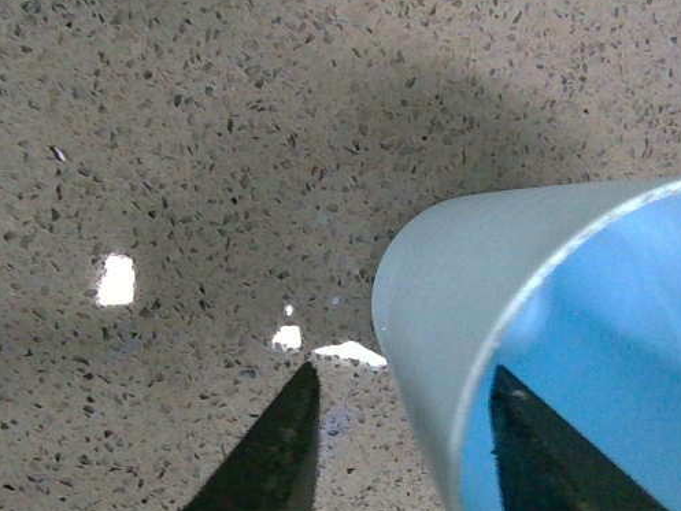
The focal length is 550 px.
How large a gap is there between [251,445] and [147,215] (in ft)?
0.25

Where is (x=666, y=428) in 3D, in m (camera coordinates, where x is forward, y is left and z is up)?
(0.113, -0.070, -0.037)

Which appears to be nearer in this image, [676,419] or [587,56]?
[676,419]

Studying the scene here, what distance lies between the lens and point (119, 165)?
0.430 feet

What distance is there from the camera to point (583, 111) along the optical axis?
15.9cm

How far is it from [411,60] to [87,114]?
8.1 cm

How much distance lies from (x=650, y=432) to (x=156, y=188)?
0.13 m

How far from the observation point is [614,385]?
0.13m

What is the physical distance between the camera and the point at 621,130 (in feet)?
0.54

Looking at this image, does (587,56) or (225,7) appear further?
(587,56)

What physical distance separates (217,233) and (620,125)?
4.78 inches

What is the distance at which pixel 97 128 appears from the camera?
129mm

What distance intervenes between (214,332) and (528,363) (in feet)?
0.29

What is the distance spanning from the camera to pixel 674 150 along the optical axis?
0.555 ft

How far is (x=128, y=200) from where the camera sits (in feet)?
0.43

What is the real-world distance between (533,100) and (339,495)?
12.7 centimetres

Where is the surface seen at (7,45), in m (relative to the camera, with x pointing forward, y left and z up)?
(0.122, 0.073, 0.046)

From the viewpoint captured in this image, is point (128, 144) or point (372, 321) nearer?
point (128, 144)

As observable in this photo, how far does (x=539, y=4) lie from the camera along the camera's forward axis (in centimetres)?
15.2

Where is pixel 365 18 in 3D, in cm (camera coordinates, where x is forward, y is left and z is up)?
(14.1, -0.6, 6.0)

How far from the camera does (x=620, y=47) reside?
0.16 meters
